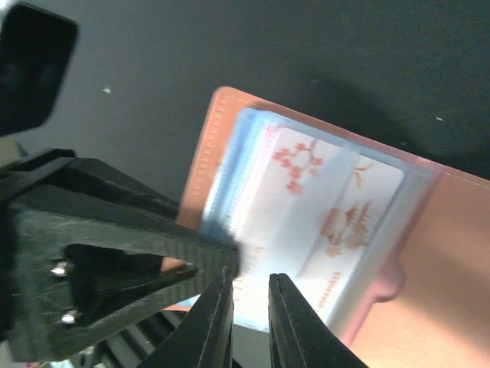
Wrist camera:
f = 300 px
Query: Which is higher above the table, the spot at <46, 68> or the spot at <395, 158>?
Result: the spot at <46, 68>
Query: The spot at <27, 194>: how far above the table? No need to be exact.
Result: 103 millimeters
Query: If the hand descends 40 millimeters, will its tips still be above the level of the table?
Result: yes
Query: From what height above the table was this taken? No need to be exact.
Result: 146 millimeters
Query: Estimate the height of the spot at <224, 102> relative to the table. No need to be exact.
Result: 56 millimeters
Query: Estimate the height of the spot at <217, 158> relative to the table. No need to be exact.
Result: 54 millimeters
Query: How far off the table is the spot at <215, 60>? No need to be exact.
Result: 0 millimeters
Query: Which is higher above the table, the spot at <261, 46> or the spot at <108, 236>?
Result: the spot at <108, 236>
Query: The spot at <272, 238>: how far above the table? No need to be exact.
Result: 36 millimeters
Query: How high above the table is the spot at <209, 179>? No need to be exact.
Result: 54 millimeters
